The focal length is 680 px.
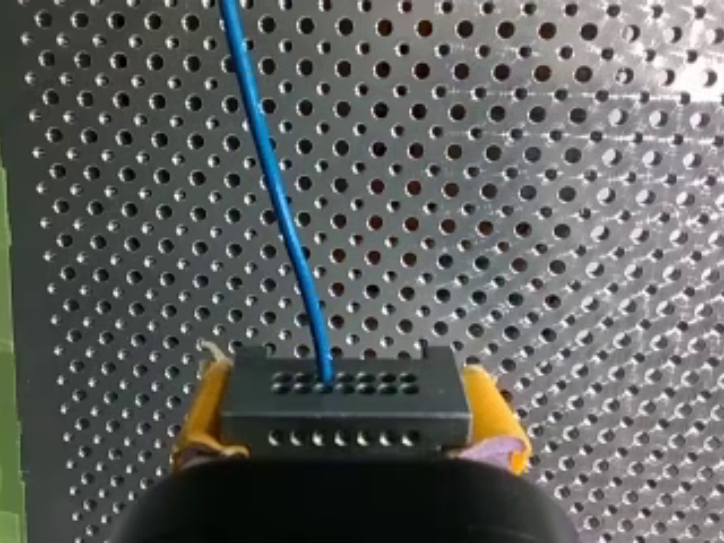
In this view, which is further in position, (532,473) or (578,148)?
(532,473)

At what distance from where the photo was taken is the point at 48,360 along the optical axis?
16.40 inches

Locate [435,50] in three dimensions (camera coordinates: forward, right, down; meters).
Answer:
(0.351, 0.037, -0.112)

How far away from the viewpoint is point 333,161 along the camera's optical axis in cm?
37.0

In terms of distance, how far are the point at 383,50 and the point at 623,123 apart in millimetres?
127

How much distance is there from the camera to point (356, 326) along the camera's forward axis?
396 mm

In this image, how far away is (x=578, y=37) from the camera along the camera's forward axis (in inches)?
13.61

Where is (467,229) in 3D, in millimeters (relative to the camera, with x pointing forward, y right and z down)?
(376, 57, -23)

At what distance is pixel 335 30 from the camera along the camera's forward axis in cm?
35.2

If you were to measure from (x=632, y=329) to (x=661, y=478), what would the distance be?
0.098m

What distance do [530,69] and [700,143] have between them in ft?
0.309

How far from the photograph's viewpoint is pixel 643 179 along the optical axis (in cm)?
36.3

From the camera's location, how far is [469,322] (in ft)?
1.281

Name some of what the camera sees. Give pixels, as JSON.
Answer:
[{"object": "black connector", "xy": [345, 401]}, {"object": "blue cable", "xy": [277, 193]}]

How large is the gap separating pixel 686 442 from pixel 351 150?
256 millimetres

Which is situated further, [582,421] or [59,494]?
[59,494]

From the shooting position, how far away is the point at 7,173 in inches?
15.13

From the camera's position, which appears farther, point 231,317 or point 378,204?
point 231,317
